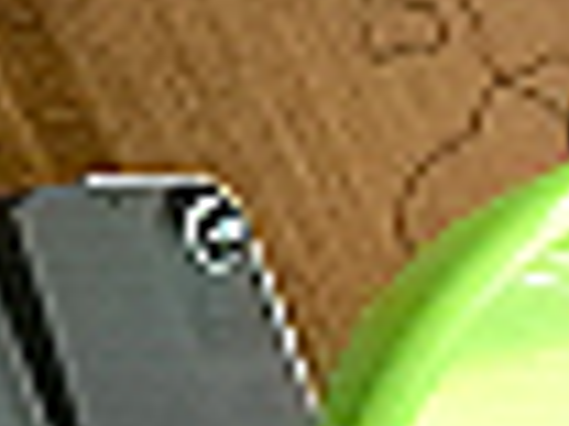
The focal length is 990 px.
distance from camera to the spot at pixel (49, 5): 43.2 inches
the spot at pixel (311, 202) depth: 54.0 inches
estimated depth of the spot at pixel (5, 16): 41.3 inches
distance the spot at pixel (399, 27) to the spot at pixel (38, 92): 29.3 inches
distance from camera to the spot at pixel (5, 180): 39.0 inches
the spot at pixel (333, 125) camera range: 56.8 inches
